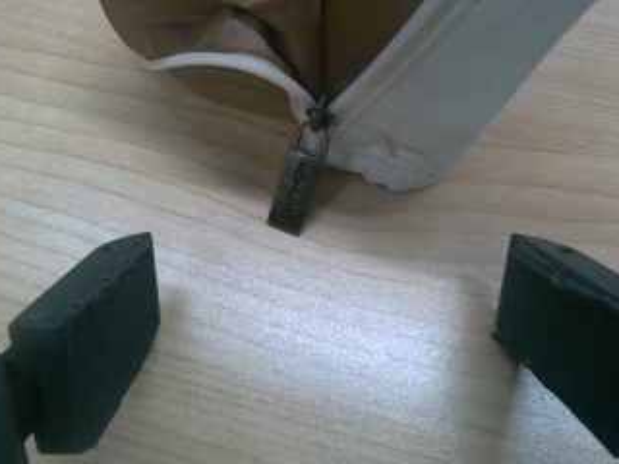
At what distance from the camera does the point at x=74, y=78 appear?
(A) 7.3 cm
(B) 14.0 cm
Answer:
(B)
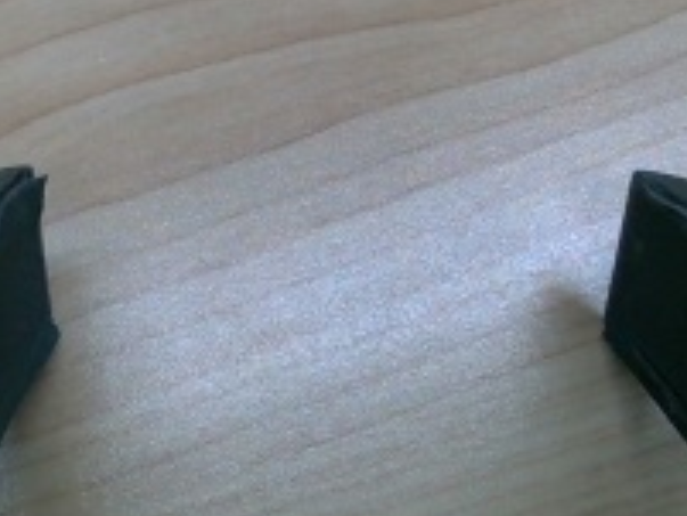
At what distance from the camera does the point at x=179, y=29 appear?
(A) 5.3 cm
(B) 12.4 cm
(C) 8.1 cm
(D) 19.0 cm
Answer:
(B)
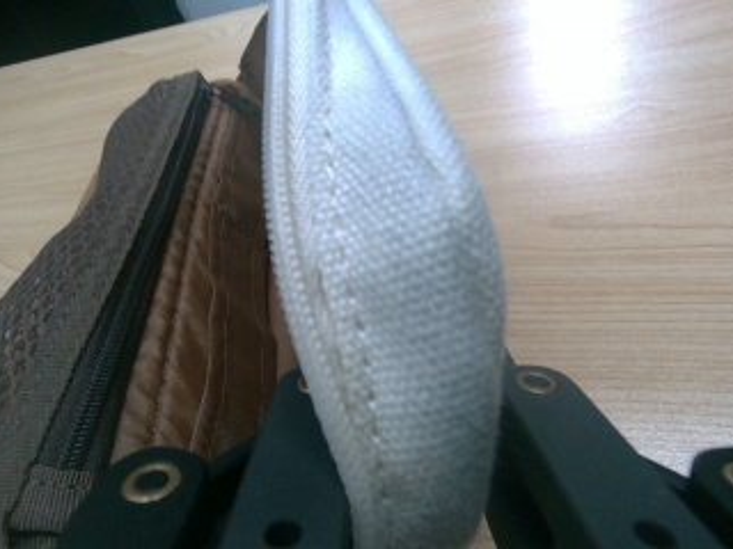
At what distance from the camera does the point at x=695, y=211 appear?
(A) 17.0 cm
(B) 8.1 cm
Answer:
(A)
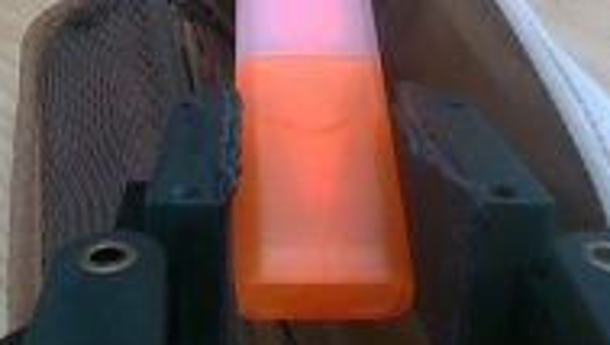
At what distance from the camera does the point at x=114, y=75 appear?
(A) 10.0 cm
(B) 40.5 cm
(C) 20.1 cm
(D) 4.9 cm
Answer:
(C)
